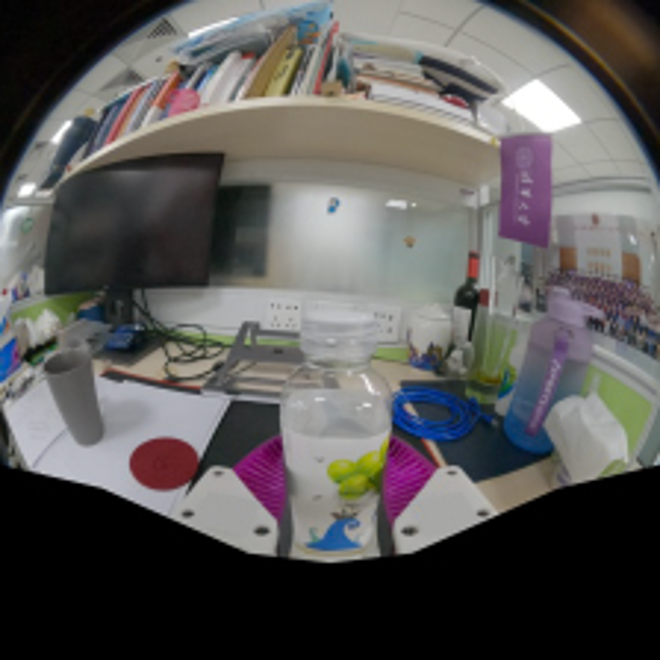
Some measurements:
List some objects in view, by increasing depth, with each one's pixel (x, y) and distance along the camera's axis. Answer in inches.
- red round coaster: [163, 464], 7.9 in
- blue cable coil: [467, 413], 14.1 in
- dark wine bottle: [467, 299], 20.9 in

